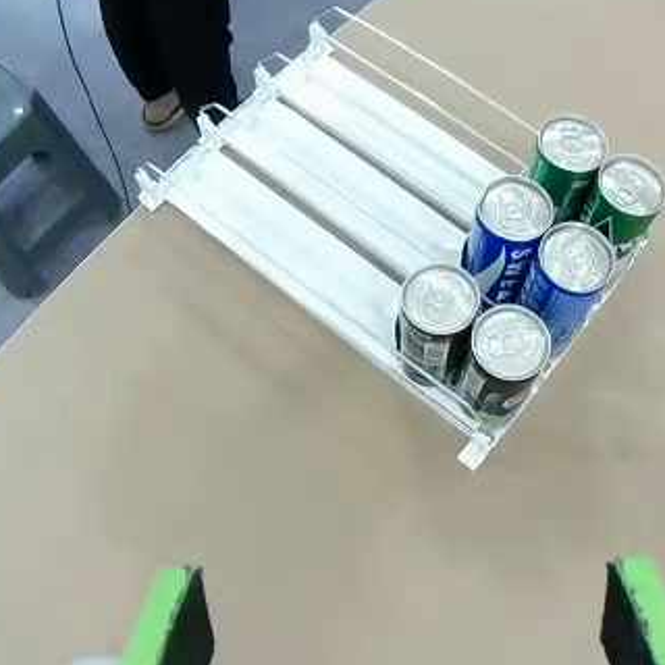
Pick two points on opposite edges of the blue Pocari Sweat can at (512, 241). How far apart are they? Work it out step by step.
Physical span ≈ 4.6 cm
Edges: (473, 224), (536, 252)
Span in pixels = √((536 - 473)² + (252 - 224)²) = 69 px
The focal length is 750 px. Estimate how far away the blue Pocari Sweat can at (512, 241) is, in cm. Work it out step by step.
Depth = focal length × physical span / span in pixels = 750 × 4.6 / 69 = 50.0 cm
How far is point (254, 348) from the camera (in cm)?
59.9
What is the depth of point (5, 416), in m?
0.568
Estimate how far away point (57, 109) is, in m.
1.777
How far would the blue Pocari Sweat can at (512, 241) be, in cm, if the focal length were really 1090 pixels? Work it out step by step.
Depth = focal length × physical span / span in pixels = 1090 × 4.6 / 69 = 72.7 cm
